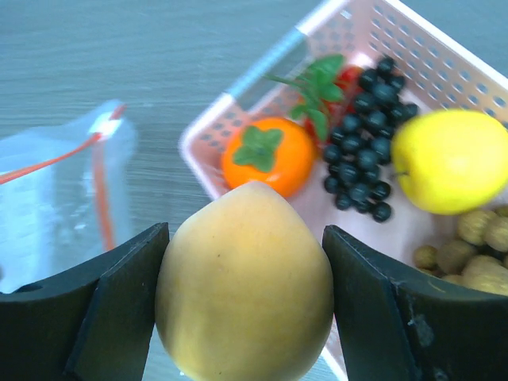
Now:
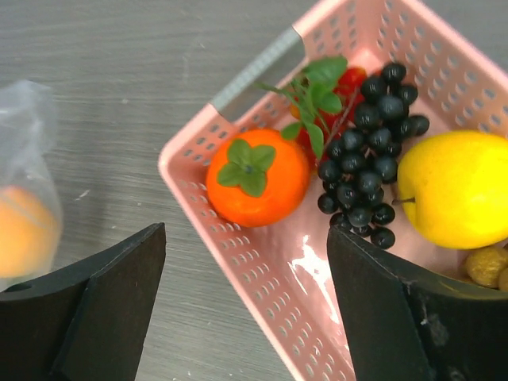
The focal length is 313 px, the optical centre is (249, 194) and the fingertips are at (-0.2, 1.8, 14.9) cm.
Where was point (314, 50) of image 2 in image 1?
[316, 49]
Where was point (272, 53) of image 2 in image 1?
[280, 49]
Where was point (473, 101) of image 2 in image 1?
[453, 84]
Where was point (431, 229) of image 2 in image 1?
[425, 199]
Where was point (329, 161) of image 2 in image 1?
[332, 145]
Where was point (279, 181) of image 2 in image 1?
[287, 159]
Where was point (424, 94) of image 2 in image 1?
[413, 86]
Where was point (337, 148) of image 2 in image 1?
[339, 133]
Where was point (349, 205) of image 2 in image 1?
[350, 183]
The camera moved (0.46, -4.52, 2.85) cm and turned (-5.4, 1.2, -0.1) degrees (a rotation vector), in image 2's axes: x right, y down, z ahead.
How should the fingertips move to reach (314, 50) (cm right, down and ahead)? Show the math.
In image 1: (316, 49)
Lens distortion: small
Corrected for the turn = (316, 49) rotated by (5.4, -1.2, 0.1) degrees = (313, 12)
Disparity in y = 12 - 50 = -38 px
Pixels from centre = 12 - 194 = -182 px
Depth = (focal length * move down - pixels from centre * move ahead) / disparity = (313 * (-4.52) - (-182) * 2.85) / (-38) = (-1414.76 - (-518.7)) / (-38) = -896.06 / (-38) = 23.6 cm
Right of the camera = (x - centre x) * depth / focal length = (314 - 249) * 23.6 / 313 = 4.9 cm
Down from the camera = (y - centre y) * depth / focal length = (50 - 194) * 23.6 / 313 = -10.9 cm
From the fingertips = (right, down, depth) - fingertips = (4.9, -10.9, 23.6) - (-0.2, 1.8, 14.9) = (5.1, -12.7, 8.7) cm
Between the fingers? no
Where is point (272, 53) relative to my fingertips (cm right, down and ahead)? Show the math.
In image 1: (280, 49)
Lens distortion: small
Corrected for the turn = (280, 49) rotated by (5.4, -1.2, 0.1) degrees = (275, 12)
Disparity in y = 12 - 53 = -41 px
Pixels from centre = 12 - 194 = -182 px
Depth = (focal length * move down - pixels from centre * move ahead) / disparity = (313 * (-4.52) - (-182) * 2.85) / (-41) = (-1414.76 - (-518.7)) / (-41) = -896.06 / (-41) = 21.9 cm
Right of the camera = (x - centre x) * depth / focal length = (272 - 249) * 21.9 / 313 = 1.6 cm
Down from the camera = (y - centre y) * depth / focal length = (53 - 194) * 21.9 / 313 = -9.9 cm
From the fingertips = (right, down, depth) - fingertips = (1.6, -9.9, 21.9) - (-0.2, 1.8, 14.9) = (1.8, -11.7, 7.0) cm
Between the fingers? no
